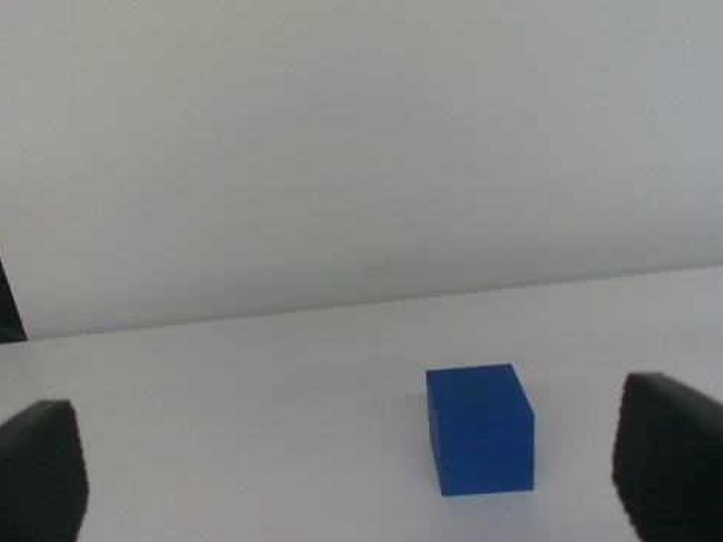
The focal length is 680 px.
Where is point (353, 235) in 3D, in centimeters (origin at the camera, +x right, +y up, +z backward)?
(-0.8, 3.2, -62.3)

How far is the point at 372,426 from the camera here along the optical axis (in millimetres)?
439

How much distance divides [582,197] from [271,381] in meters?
0.33

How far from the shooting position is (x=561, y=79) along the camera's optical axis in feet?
1.90

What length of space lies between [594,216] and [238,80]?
0.34 meters

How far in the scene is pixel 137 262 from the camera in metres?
0.62

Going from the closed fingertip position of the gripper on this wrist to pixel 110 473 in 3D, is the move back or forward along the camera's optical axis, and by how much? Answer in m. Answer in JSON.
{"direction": "forward", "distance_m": 0.299}

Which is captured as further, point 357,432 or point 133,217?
point 133,217

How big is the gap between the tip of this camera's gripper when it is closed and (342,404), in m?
0.35

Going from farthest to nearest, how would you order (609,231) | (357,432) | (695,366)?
(609,231) → (695,366) → (357,432)

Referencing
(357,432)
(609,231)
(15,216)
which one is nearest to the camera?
(357,432)

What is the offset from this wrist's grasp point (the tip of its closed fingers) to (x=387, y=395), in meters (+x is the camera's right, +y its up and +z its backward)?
(0.020, -0.056, -0.351)

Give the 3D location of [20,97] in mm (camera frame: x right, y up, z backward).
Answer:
(-281, 143, -552)

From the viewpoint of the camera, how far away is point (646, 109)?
596 millimetres

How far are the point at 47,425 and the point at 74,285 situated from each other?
56.2 centimetres

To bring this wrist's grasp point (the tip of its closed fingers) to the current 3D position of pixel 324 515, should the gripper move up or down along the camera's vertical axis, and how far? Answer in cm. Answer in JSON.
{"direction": "down", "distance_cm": 10.5}

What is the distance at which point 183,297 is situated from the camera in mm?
635

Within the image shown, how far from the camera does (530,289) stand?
59.9 centimetres

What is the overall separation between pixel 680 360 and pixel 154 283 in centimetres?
43.9

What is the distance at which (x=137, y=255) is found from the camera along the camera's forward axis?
0.61 m

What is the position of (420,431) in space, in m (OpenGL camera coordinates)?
(0.037, -0.101, -0.430)

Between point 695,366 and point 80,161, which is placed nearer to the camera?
point 695,366

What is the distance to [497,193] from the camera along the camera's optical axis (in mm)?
617

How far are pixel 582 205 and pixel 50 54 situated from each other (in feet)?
1.55

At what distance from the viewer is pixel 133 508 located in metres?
0.39

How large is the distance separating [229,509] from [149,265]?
11.85 inches
